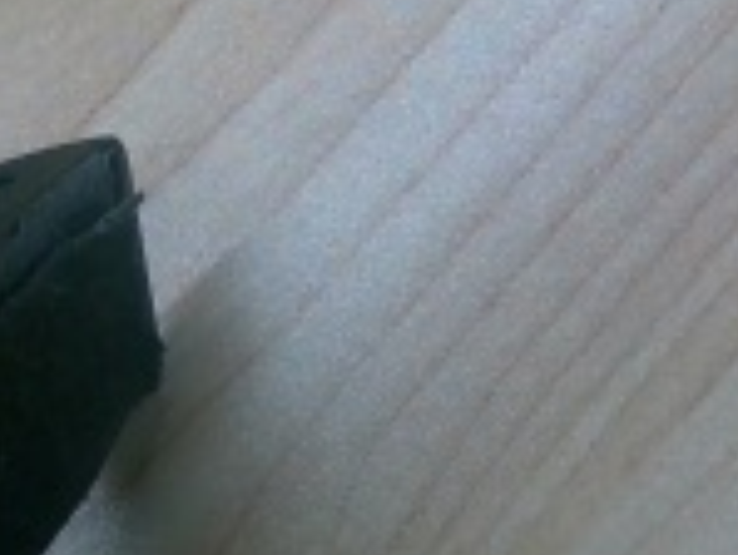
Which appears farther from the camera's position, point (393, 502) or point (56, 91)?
point (56, 91)

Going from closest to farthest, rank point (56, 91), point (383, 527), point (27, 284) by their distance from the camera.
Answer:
point (27, 284)
point (383, 527)
point (56, 91)

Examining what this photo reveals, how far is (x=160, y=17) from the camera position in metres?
0.117

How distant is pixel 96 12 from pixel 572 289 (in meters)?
0.058

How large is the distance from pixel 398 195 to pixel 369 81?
13 millimetres

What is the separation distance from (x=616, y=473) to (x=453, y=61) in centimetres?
4.4

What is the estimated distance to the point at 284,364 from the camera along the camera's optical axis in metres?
0.102

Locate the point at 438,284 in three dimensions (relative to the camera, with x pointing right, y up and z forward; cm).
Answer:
(0.7, -0.1, 10.2)

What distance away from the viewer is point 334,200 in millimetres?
106

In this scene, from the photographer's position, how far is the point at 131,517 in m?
0.100

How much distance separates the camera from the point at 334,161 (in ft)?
0.354

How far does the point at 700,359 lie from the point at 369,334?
0.100ft

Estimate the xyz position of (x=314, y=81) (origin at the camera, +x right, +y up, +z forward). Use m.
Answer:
(-0.005, 0.020, 0.111)

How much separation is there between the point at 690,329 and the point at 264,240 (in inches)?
1.62

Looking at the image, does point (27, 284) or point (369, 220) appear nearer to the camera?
point (27, 284)

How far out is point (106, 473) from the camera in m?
0.101

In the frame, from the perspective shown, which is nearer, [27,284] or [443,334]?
[27,284]

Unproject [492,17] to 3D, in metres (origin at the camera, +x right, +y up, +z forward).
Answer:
(0.013, 0.027, 0.110)

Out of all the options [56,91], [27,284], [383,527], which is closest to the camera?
[27,284]

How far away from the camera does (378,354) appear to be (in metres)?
0.100

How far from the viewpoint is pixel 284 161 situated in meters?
0.109

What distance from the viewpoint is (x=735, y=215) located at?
3.87 inches
